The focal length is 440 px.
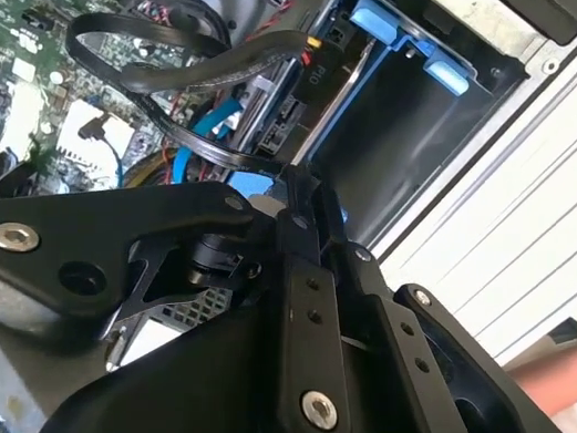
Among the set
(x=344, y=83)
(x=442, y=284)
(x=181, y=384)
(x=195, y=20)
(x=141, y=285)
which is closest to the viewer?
(x=181, y=384)

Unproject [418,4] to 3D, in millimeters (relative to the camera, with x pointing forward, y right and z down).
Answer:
(149, 44, -72)

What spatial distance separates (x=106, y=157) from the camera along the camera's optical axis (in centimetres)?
32.5

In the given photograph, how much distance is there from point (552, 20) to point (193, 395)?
5.68 inches

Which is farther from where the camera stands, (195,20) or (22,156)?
(22,156)

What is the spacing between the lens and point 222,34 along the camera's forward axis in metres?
0.283

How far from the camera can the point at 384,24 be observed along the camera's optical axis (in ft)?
0.471

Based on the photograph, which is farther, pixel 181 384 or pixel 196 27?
pixel 196 27

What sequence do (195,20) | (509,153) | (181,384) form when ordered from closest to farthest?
1. (181,384)
2. (195,20)
3. (509,153)

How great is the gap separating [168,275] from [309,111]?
93mm

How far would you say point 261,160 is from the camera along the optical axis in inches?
6.17

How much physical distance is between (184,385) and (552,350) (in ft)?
2.327

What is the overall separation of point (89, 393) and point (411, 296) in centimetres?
8.2

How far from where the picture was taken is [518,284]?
393 millimetres

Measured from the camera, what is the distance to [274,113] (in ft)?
0.575

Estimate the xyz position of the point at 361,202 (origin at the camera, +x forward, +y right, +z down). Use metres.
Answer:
(0.220, 0.037, -0.007)

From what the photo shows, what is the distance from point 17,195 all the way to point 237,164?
0.222 meters

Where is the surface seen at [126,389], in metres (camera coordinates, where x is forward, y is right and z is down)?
(0.063, -0.023, 0.025)

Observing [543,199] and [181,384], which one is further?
[543,199]

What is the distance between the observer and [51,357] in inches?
2.65

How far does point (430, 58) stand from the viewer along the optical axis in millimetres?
153

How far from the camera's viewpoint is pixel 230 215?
10.9 cm

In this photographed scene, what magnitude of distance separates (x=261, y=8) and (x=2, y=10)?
16.8 cm
